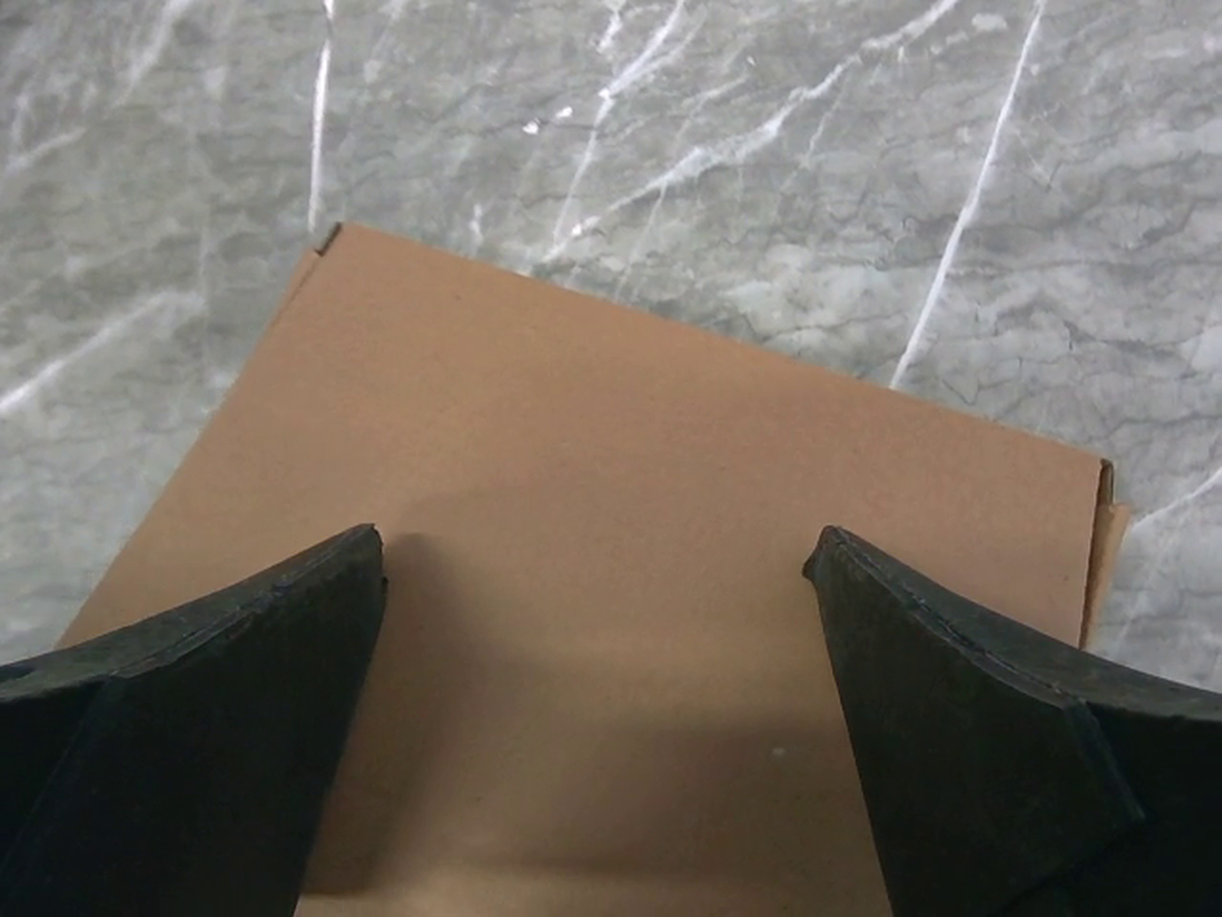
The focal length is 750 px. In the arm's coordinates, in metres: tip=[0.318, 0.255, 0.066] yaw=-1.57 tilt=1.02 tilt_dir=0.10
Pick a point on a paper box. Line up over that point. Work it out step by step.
Paper box: at (600, 486)
Spot straight below the gripper: (605, 547)
Offset right in the image ≈ -0.002 m
Offset up in the image ≈ 0.013 m
Image right, in the arm's axes = (cos(yaw), sin(yaw)) = (cos(-1.57), sin(-1.57)) = (0.001, -1.000)
Image up, in the arm's axes = (-sin(yaw), cos(yaw)) = (1.000, 0.001)
Move = offset right × image right + offset up × image up = -0.002 × (0.001, -1.000) + 0.013 × (1.000, 0.001) = (0.013, 0.002) m
Goal = tip + move = (0.318, 0.255) + (0.013, 0.002) = (0.331, 0.257) m
Distance to move = √(0.013² + 0.002²) = 0.013 m
Lined up before moving (within 0.02 m)? 0.013 < 0.02, so yes
